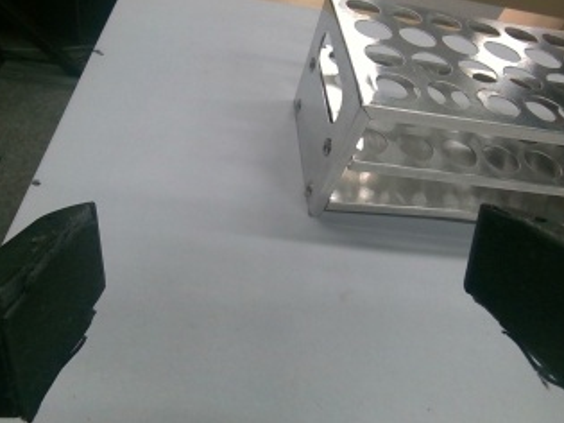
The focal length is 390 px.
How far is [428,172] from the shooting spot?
0.189 metres

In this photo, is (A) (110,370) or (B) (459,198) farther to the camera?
(B) (459,198)

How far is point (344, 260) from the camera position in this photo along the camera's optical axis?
19.8 centimetres

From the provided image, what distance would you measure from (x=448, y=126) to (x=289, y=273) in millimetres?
93

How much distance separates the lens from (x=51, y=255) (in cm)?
6.5

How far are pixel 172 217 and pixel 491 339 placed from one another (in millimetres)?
161

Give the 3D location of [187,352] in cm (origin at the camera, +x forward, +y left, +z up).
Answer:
(15.1, 3.8, -5.6)

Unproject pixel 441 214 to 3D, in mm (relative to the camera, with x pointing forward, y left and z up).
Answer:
(219, -85, -1)

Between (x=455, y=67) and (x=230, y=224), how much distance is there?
5.11 inches

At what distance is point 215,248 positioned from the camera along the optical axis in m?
0.184

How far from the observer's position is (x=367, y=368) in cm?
16.6

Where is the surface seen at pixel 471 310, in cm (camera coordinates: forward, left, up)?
(19.7, -9.1, -4.8)

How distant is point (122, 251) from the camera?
0.560 feet

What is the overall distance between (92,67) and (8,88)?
1244 millimetres

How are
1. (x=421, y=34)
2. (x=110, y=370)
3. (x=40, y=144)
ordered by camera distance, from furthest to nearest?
(x=40, y=144) > (x=421, y=34) > (x=110, y=370)

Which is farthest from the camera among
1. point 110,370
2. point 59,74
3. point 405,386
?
point 59,74

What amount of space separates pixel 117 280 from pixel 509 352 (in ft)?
0.591

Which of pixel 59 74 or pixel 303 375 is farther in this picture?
pixel 59 74

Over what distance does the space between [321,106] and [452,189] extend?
0.262ft

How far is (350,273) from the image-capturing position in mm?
193

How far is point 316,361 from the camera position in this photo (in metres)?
0.162

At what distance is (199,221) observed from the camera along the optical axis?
0.191 meters

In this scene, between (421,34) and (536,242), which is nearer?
(536,242)
